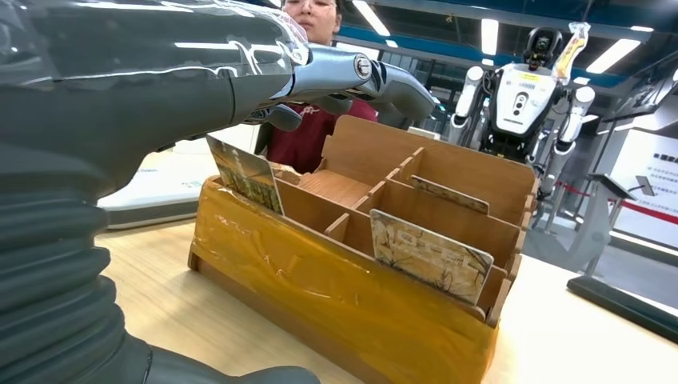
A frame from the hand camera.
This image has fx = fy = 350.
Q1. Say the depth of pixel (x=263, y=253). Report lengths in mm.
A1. 228 millimetres

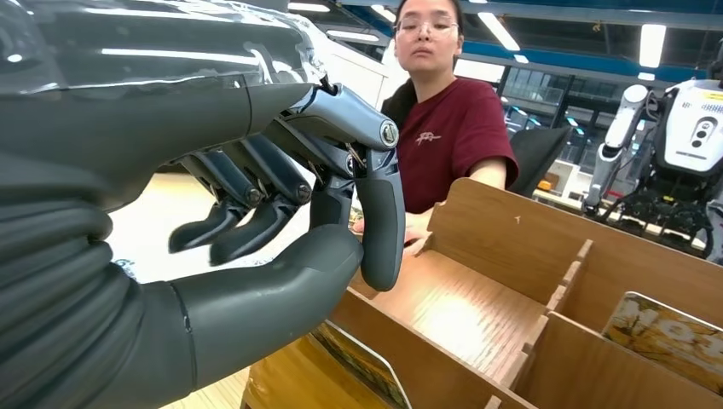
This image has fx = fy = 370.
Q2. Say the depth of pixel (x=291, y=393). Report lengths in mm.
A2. 165 millimetres

